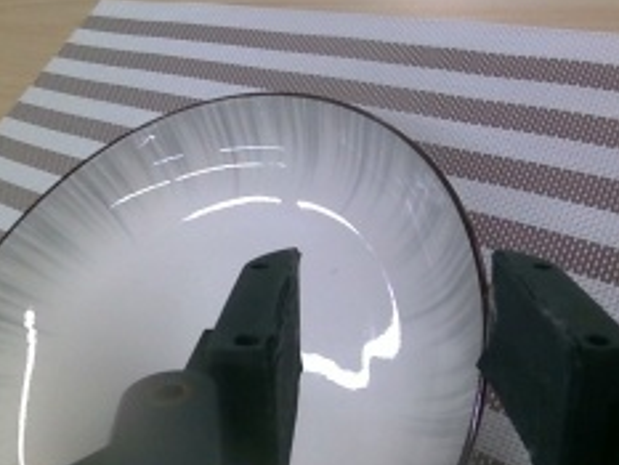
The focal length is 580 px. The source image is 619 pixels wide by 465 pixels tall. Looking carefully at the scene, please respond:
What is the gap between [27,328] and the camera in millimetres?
211

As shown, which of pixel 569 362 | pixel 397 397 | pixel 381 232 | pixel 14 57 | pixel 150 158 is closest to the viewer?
pixel 569 362

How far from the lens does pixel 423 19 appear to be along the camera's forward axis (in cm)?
24.1

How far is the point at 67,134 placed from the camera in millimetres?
296

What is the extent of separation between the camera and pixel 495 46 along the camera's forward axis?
21.8 centimetres

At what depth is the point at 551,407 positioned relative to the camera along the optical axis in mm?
76

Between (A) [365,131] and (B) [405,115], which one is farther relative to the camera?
(B) [405,115]

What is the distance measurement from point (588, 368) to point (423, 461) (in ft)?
0.251

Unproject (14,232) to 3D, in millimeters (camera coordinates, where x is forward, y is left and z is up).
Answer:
(215, 106, 0)

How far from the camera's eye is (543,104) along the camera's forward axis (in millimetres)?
195

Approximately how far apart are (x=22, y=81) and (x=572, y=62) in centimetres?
29.5

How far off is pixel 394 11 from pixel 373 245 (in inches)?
4.90

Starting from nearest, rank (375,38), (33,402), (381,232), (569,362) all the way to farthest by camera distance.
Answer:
(569,362) < (381,232) < (33,402) < (375,38)

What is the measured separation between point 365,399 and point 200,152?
111mm

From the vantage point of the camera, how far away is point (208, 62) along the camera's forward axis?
0.929ft

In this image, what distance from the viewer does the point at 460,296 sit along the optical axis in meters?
0.143

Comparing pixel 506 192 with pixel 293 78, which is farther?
pixel 293 78

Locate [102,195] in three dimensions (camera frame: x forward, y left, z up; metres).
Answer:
(0.223, 0.077, 0.014)

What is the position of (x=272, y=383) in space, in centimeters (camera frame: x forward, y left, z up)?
(7.4, 0.5, -2.0)

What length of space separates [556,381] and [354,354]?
9.6 centimetres

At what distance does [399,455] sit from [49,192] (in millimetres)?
157

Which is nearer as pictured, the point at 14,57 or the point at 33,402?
the point at 33,402

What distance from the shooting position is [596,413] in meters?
0.071
